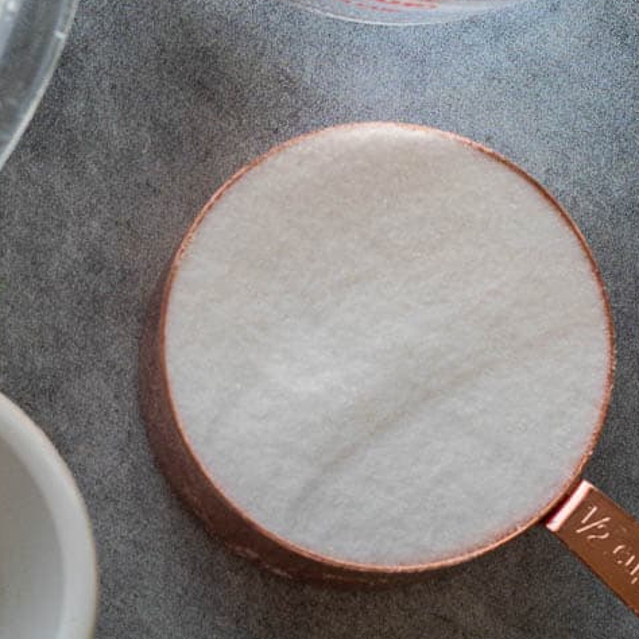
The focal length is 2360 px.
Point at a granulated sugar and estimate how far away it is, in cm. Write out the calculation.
Location: (387, 345)
Edge pixels: (192, 236), (583, 459)
Size in pixels = √((583 - 192)² + (459 - 236)²) = 450 px
Actual size ≈ 7.1 cm
Depth = focal length × actual size / size in pixels = 2360 × 7.1 / 450 = 37.2 cm
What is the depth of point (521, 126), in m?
0.398
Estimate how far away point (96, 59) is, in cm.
39.0
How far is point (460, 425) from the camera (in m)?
0.373
